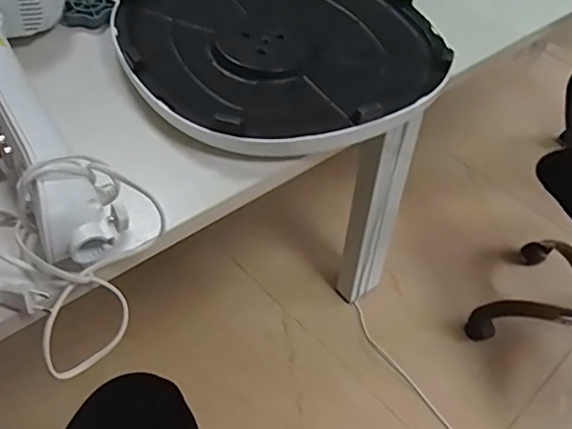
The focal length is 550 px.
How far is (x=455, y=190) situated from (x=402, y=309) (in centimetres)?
54.3

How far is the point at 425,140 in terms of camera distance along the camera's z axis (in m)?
1.875

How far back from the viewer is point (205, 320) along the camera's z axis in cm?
130.8

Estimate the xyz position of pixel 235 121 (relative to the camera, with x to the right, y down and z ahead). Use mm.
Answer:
(-53, -96, 569)

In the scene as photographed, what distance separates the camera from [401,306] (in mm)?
1462

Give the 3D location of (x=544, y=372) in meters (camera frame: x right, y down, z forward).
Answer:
(0.617, 0.380, 1.391)

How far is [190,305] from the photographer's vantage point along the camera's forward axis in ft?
4.293

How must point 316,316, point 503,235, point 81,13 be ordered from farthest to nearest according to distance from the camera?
point 503,235 → point 316,316 → point 81,13

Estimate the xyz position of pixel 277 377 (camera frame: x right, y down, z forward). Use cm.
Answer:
(-2.1, 37.9, 128.4)

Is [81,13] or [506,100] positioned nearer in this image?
[81,13]

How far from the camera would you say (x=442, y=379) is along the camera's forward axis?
139.0cm

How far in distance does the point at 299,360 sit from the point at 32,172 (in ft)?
3.224

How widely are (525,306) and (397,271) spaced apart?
302 millimetres

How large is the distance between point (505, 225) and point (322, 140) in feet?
4.407

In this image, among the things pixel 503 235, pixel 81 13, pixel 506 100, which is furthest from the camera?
pixel 506 100

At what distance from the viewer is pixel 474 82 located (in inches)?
83.02

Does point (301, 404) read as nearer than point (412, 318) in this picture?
Yes

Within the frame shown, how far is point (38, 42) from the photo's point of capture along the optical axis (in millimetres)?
695

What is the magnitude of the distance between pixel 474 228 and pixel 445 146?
0.288 m

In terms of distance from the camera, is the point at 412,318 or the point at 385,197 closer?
the point at 385,197

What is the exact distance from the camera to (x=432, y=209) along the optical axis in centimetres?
182.9

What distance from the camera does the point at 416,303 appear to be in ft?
4.789

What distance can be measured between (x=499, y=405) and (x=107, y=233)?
47.21 inches
